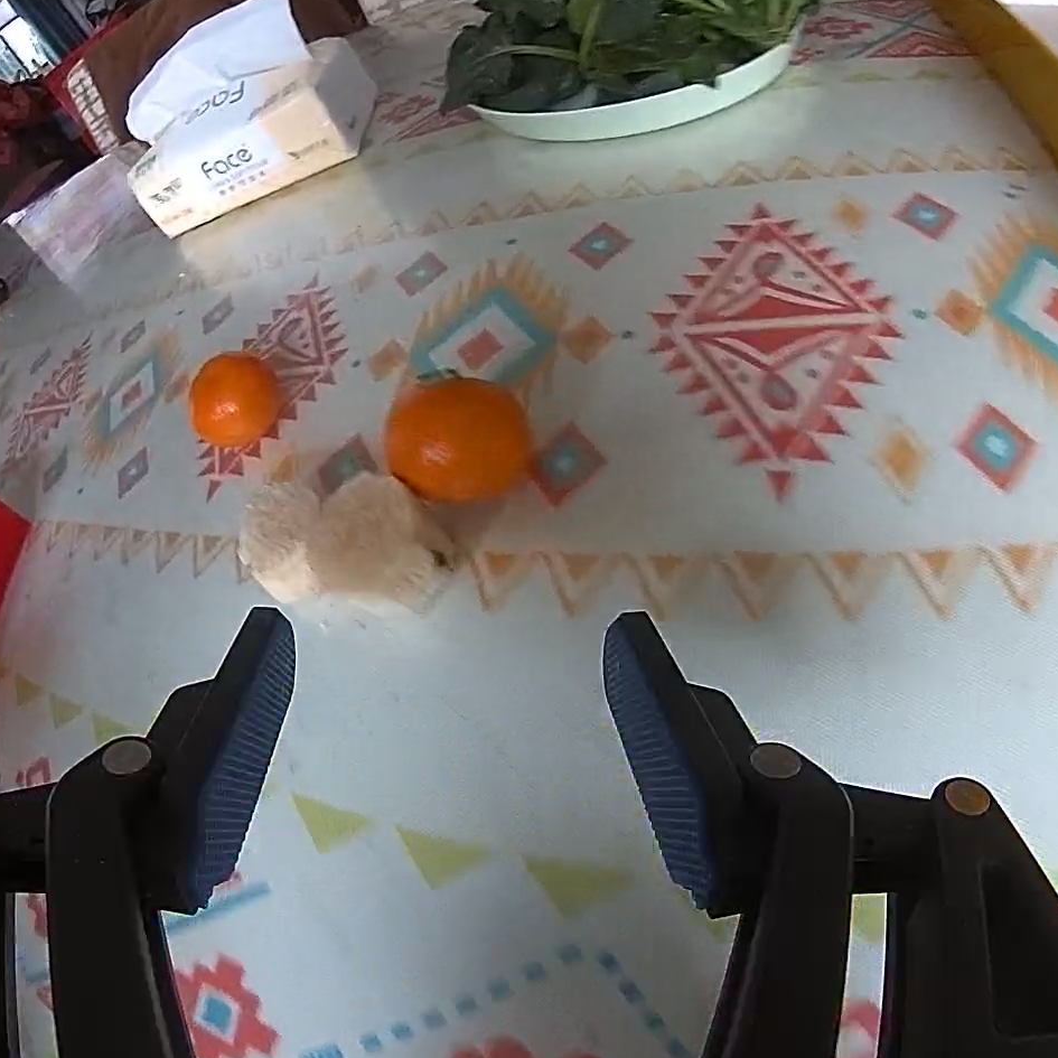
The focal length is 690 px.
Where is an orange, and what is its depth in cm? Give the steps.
Location: (458, 437)
Edges: (384, 438), (531, 438)
Apparent size = 531 - 384 = 147 px
Actual size ≈ 3.5 cm
Depth = focal length * actual size / apparent size = 690 * 3.5 / 147 = 16.4 cm
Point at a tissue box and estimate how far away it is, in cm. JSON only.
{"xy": [272, 129], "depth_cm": 33.3}
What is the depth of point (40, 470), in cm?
31.1
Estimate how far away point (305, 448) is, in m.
0.226
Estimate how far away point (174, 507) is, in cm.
24.0
